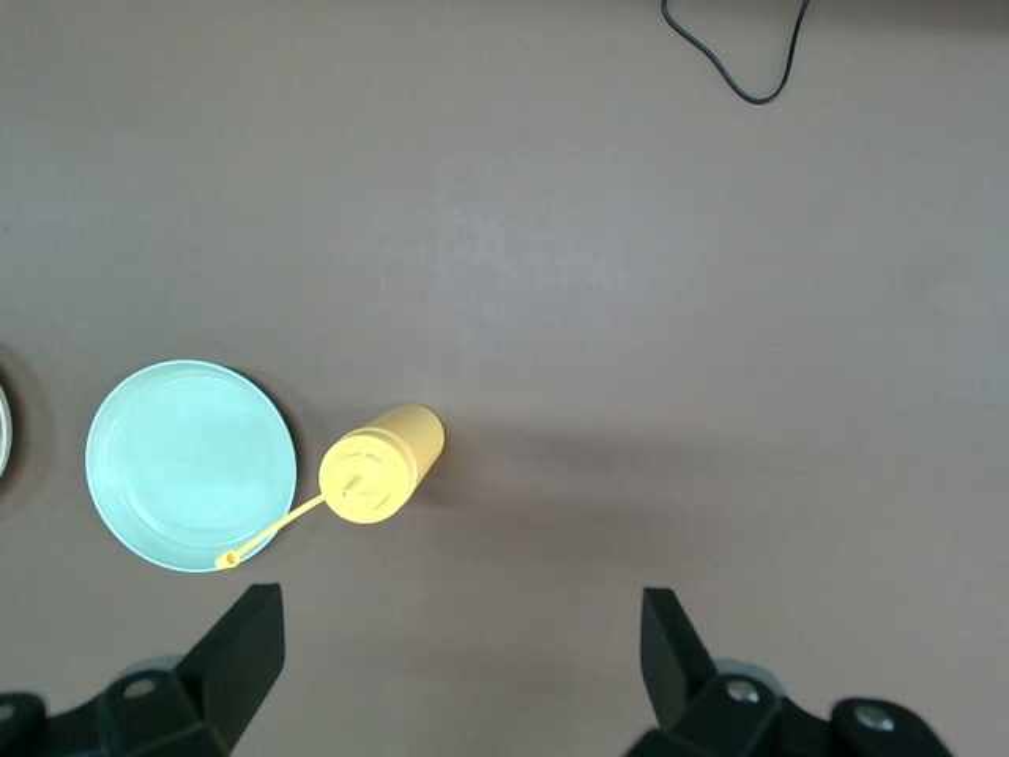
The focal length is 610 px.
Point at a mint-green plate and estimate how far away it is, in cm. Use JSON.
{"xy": [191, 466], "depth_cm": 57.8}
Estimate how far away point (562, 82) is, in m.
0.54
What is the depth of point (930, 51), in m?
0.53
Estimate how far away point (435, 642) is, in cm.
58.8
